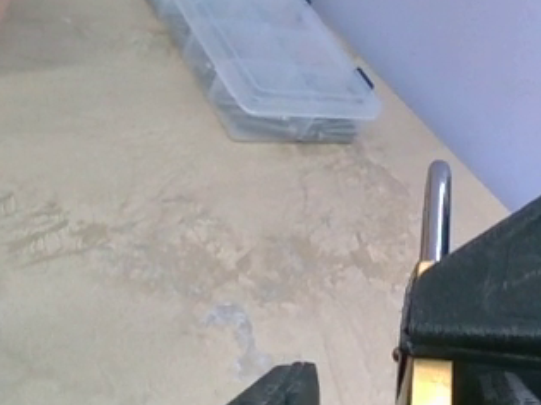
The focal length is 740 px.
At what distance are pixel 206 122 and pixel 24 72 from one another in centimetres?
12.4

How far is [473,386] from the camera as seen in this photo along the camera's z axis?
0.119 m

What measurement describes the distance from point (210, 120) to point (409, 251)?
182 millimetres

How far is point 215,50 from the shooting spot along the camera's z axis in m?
0.600

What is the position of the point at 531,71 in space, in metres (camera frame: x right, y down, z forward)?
(0.250, -0.128, 0.689)

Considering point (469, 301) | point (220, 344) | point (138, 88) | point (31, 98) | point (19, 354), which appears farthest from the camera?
point (138, 88)

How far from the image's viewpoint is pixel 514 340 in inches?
4.29

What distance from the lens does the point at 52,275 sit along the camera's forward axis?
1.423 feet

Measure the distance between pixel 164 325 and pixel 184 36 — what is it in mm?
278

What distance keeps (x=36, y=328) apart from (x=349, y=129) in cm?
32.5

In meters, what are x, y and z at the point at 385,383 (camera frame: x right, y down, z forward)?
(0.074, 0.117, 0.467)

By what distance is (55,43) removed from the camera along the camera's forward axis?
0.582m

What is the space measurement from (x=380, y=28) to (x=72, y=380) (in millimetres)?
557

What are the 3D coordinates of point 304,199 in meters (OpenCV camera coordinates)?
(0.028, -0.001, 0.570)

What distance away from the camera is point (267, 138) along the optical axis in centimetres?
60.4

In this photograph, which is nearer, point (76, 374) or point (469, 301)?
point (469, 301)

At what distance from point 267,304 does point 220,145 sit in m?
0.149

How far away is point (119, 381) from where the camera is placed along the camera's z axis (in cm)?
40.0

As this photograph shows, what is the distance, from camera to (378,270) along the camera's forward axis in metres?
0.547

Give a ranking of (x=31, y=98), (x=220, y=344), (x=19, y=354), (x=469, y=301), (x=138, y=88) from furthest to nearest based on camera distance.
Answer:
(x=138, y=88), (x=31, y=98), (x=220, y=344), (x=19, y=354), (x=469, y=301)

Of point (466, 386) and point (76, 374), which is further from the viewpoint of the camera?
point (76, 374)

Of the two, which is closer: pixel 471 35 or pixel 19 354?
pixel 19 354

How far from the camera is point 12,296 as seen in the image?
414 millimetres
